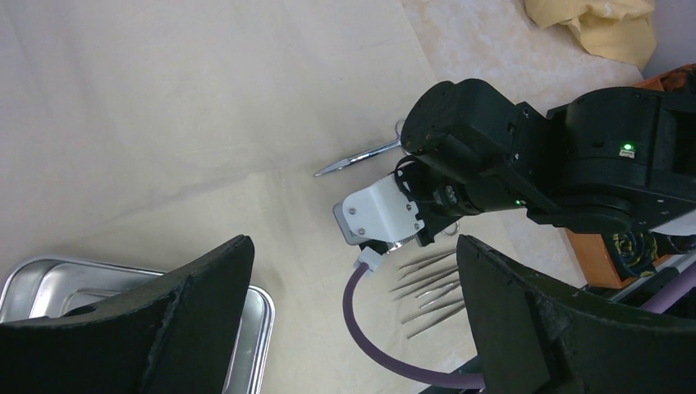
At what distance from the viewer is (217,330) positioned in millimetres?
110

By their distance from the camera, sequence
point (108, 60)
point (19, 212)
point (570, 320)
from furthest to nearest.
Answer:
1. point (108, 60)
2. point (19, 212)
3. point (570, 320)

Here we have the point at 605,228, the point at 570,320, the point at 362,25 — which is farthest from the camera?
the point at 362,25

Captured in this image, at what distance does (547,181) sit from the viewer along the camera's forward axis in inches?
9.18

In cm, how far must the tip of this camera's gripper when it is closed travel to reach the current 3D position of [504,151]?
13.3

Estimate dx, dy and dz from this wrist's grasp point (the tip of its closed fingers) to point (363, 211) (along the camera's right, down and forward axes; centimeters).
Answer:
(0.8, -0.7, 15.8)

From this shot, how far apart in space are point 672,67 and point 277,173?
76.0cm

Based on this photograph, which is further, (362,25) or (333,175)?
(362,25)

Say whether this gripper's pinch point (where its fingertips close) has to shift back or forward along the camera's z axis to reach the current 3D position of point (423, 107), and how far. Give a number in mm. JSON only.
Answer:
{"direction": "forward", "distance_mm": 108}

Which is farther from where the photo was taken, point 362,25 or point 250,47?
point 362,25

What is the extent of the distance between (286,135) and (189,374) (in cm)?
37.6

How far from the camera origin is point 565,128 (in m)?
0.233

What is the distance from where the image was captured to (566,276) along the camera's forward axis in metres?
0.529

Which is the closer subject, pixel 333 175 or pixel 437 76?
pixel 333 175

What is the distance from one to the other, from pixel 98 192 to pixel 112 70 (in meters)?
0.142

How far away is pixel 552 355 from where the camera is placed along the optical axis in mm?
77

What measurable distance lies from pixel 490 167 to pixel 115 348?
0.234m

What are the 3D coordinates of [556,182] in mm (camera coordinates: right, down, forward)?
(127, -9, 221)

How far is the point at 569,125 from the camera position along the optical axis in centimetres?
22.7

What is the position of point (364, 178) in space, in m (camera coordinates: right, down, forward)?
(0.014, -0.024, 0.463)

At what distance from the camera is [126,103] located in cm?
39.9

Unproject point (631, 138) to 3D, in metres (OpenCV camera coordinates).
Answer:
(0.157, -0.033, 0.198)

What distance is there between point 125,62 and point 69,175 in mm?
141

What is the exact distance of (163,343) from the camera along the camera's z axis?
7.9cm

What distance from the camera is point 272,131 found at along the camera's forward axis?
440mm

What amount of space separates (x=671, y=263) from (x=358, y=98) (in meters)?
0.582

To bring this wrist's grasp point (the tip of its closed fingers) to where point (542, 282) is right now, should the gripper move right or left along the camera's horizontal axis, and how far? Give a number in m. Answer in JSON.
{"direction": "right", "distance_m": 0.050}
